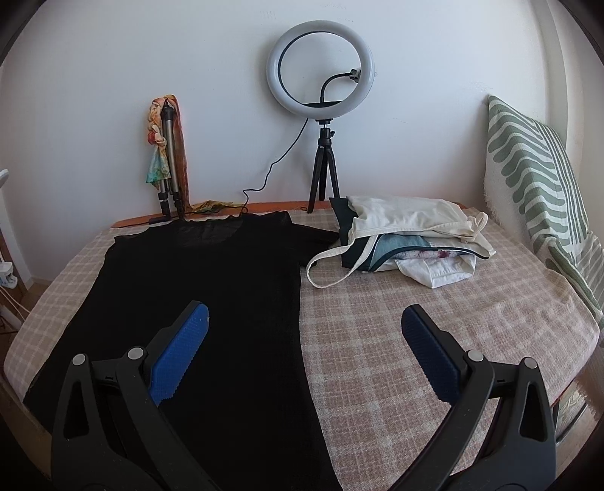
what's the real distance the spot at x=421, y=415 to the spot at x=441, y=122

0.743 m

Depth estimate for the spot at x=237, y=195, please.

0.630 m

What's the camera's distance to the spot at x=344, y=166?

0.614 m

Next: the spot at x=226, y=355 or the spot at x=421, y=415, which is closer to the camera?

the spot at x=421, y=415

